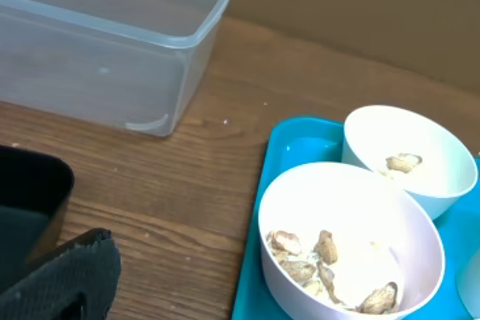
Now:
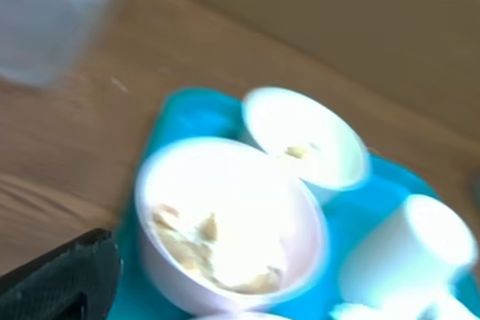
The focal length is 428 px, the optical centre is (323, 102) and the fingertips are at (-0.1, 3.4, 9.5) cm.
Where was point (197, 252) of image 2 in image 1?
[319, 275]
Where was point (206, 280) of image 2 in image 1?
[331, 301]
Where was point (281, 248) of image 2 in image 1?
[394, 261]
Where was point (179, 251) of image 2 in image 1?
[302, 275]
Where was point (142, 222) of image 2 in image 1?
[266, 250]
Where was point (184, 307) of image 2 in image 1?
out of view
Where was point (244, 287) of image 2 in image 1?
[368, 307]
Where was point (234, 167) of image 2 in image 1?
[341, 187]
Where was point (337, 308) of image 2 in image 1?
out of view
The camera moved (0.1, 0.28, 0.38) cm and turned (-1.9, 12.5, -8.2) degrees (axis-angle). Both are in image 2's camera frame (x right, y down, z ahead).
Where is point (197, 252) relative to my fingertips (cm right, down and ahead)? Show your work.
In image 1: (319, 275)
Lens distortion: small
With the camera's turn undone = (319, 275) rotated by (1.9, -12.5, 8.2) degrees = (200, 255)
Disparity in x = 200 - 197 = 3 px, too small to triangulate
Estimated depth ≈ 26.5 cm
Right of the camera = (x - centre x) × depth / focal length = (197 - 323) × 26.5 / 428 = -7.8 cm
Down from the camera = (y - centre y) × depth / focal length = (252 - 102) × 26.5 / 428 = 9.3 cm
From the fingertips = (right, down, depth) - fingertips = (-7.8, 9.3, 26.5) - (-0.1, 3.4, 9.5) = (-7.7, 5.9, 17.0) cm
Between the fingers? no
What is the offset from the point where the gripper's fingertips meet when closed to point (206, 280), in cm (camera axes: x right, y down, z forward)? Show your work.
In image 1: (331, 301)
Lens distortion: small
With the camera's turn undone = (331, 301) rotated by (1.9, -12.5, 8.2) degrees = (209, 281)
Disparity in x = 209 - 206 = 3 px, too small to triangulate
Estimated depth ≈ 25.8 cm
Right of the camera = (x - centre x) × depth / focal length = (206 - 323) × 25.8 / 428 = -7.1 cm
Down from the camera = (y - centre y) × depth / focal length = (280 - 102) × 25.8 / 428 = 10.7 cm
From the fingertips = (right, down, depth) - fingertips = (-7.1, 10.7, 25.8) - (-0.1, 3.4, 9.5) = (-7.0, 7.3, 16.3) cm
Between the fingers? no
